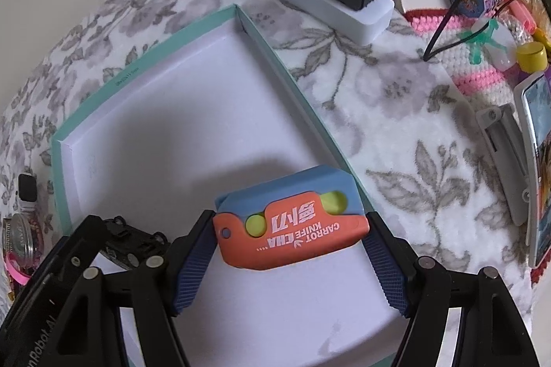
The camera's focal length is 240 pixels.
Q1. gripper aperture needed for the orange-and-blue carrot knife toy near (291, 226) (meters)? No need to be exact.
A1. About 0.04 m.

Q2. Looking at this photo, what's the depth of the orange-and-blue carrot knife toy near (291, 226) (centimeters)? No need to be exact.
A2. 10 cm.

